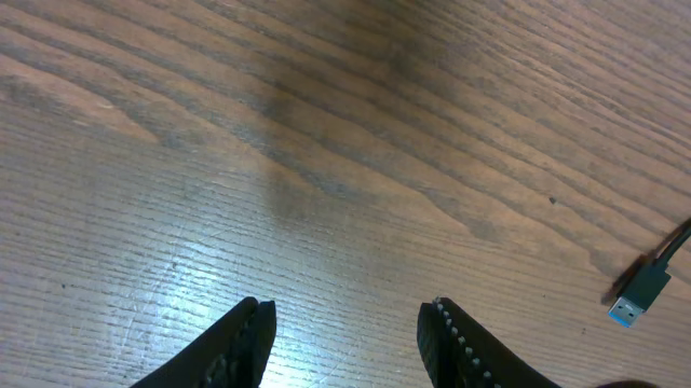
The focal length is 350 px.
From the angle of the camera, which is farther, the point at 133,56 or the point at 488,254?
the point at 488,254

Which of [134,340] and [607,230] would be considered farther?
[607,230]

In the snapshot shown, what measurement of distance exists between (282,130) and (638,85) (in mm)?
201

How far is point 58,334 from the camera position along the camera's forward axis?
15.9 cm

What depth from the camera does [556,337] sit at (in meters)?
0.207

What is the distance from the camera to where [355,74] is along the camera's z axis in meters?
0.169

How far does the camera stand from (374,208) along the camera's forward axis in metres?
0.178

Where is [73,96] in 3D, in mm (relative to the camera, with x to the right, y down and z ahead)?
(-118, -42, 149)

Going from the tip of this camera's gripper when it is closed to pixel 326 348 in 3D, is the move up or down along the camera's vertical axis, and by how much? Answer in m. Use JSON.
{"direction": "down", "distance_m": 0.047}

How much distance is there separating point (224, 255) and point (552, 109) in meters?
0.188

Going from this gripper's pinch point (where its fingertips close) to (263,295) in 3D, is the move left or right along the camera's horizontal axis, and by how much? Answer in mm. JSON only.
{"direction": "left", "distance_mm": 41}

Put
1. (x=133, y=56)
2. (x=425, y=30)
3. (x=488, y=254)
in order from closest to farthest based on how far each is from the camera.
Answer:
(x=133, y=56) → (x=425, y=30) → (x=488, y=254)

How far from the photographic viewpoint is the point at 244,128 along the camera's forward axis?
6.41 inches

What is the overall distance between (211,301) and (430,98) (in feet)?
0.483

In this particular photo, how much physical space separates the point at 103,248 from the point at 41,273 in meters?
0.028

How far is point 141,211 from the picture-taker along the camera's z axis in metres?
0.159

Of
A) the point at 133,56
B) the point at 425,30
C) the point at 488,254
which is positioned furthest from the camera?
the point at 488,254

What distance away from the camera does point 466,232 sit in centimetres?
18.9

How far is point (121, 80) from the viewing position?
152mm

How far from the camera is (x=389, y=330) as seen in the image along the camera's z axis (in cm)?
18.7

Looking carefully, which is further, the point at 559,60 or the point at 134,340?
the point at 559,60

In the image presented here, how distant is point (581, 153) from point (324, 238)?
0.496ft

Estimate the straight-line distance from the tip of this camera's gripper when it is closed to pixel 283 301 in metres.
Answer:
0.088

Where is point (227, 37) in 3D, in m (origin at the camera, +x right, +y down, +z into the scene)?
(-0.055, -0.071, 0.157)

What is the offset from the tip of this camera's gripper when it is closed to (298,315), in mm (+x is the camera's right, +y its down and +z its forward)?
(-24, 28, 82)

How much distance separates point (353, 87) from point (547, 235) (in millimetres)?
137

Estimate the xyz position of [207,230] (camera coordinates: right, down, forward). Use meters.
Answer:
(-0.066, 0.017, 0.165)
